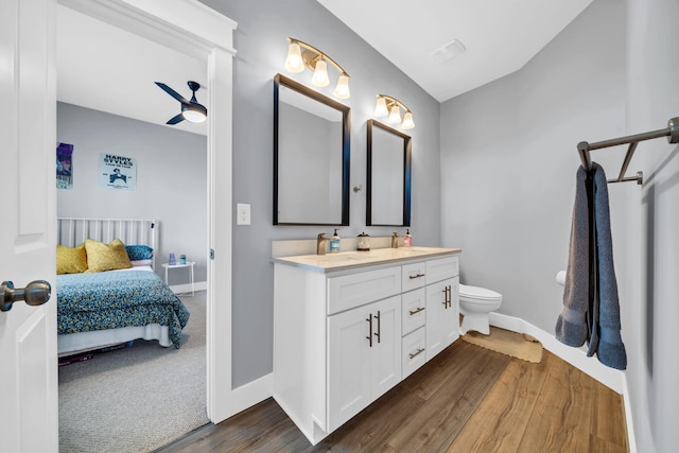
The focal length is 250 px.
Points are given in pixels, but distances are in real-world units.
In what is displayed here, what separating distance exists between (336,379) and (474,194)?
7.83 feet

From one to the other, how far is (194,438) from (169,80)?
300 centimetres

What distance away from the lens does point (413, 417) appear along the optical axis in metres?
1.36

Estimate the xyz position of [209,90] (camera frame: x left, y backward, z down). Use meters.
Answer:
(0.66, -1.29, -0.69)

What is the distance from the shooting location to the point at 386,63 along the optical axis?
2295 millimetres

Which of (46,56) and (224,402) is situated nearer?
(46,56)

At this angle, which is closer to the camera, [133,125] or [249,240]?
[249,240]

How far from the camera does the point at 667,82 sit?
589 mm

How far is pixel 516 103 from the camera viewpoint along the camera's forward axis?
245 cm

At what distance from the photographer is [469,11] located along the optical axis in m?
1.81

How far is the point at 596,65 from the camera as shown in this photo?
1.78m

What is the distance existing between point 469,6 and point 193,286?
4.48 m

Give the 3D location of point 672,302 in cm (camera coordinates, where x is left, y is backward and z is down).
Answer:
(-68, -52, 16)

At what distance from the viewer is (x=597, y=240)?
73cm

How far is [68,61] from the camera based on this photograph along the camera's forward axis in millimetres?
2268

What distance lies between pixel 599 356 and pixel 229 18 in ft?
6.73

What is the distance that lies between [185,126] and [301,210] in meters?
3.17

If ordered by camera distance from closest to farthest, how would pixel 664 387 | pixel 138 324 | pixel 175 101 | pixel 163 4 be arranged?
1. pixel 664 387
2. pixel 163 4
3. pixel 138 324
4. pixel 175 101

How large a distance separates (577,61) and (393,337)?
2437mm

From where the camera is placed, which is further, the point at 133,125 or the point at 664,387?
the point at 133,125

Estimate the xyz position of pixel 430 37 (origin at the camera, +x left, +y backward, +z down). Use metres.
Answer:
(-0.74, -2.06, -1.54)

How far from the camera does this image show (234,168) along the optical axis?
4.50 feet

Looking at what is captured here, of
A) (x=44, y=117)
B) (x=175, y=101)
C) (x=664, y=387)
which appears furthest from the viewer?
(x=175, y=101)
